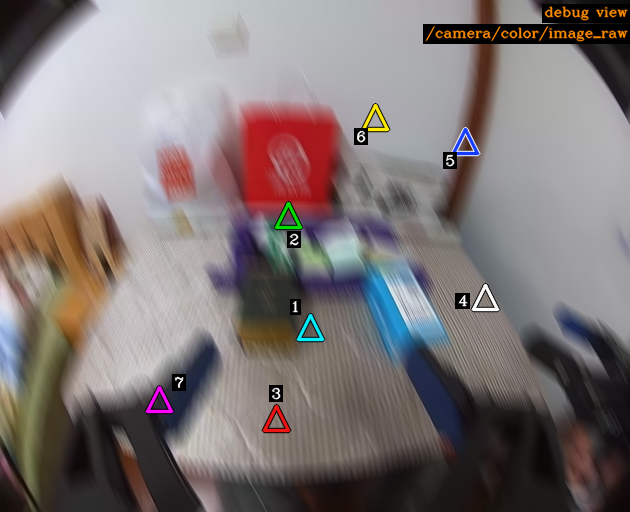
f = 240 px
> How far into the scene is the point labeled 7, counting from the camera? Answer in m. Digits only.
0.063
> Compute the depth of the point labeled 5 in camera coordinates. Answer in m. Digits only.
0.625
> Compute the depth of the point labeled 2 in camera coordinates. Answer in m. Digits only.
0.568
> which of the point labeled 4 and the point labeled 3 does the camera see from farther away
point labeled 4
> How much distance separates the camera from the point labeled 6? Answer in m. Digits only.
0.595
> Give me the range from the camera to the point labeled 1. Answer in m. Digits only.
0.383
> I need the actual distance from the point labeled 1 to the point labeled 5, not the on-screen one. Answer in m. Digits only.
0.808
